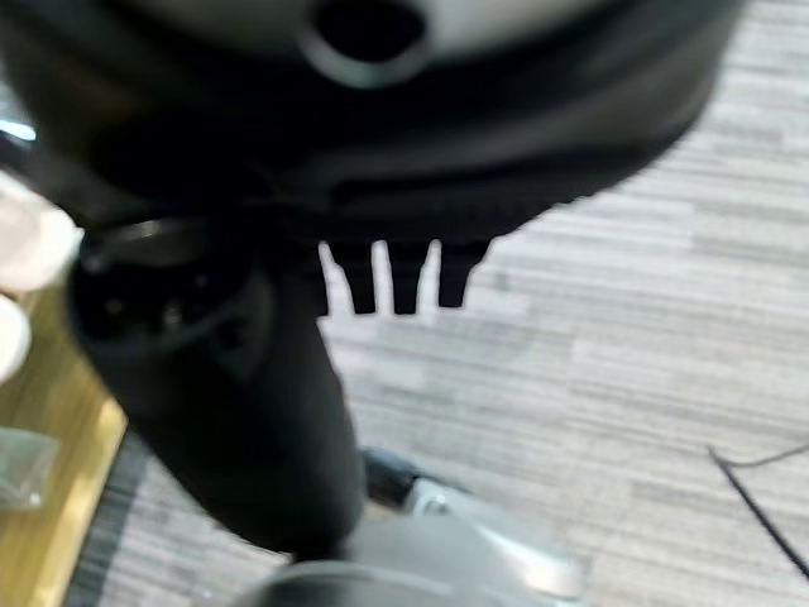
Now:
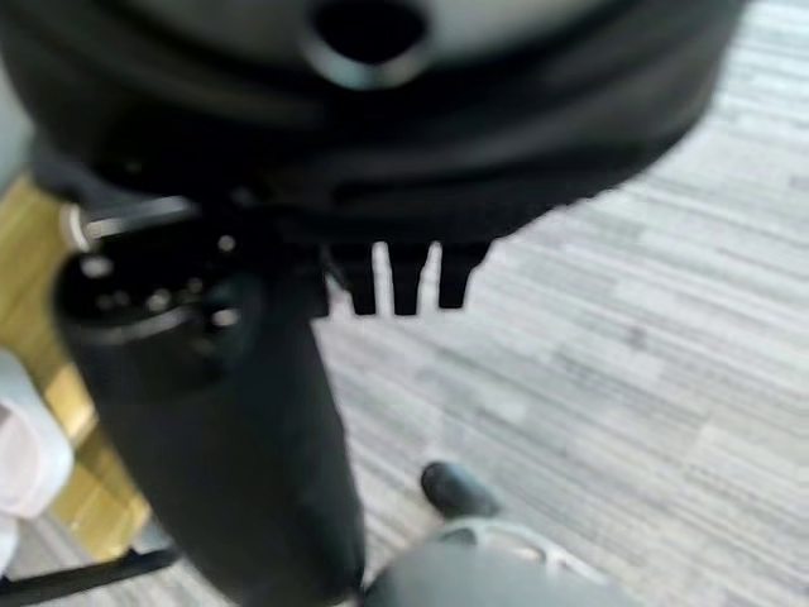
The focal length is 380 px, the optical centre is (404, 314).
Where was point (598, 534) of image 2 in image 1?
[512, 467]
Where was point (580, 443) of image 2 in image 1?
[479, 390]
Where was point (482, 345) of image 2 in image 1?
[371, 326]
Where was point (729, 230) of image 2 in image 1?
hidden
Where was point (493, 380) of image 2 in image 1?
[389, 356]
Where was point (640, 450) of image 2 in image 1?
[529, 380]
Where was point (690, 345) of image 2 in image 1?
[548, 275]
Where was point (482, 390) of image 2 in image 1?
[381, 369]
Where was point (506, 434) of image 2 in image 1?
[412, 404]
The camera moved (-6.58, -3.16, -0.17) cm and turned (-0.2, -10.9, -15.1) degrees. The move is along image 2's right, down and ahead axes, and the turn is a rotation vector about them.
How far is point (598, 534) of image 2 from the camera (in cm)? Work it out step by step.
Match in image 1: (512, 467)
Lens distortion: small
Without the rotation = (512, 467) rotated by (0.2, 10.9, 15.1) degrees = (546, 510)
Disparity in x = 546 - 598 = -52 px
Pixels from centre = 546 - 404 = 142 px
Depth = (focal length * move right - pixels from centre * move ahead) / disparity = (380 * (-6.58) - 142 * (-0.17)) / (-52) = (-2500.4 - (-24.14)) / (-52) = -2476.26 / (-52) = 47.6 cm
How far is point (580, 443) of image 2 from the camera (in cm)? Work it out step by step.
Match in image 1: (479, 390)
Lens distortion: small
Without the rotation = (479, 390) rotated by (0.2, 10.9, 15.1) degrees = (533, 420)
Disparity in x = 533 - 580 = -47 px
Pixels from centre = 533 - 404 = 129 px
Depth = (focal length * move right - pixels from centre * move ahead) / disparity = (380 * (-6.58) - 129 * (-0.17)) / (-47) = (-2500.4 - (-21.93)) / (-47) = -2478.47 / (-47) = 52.7 cm
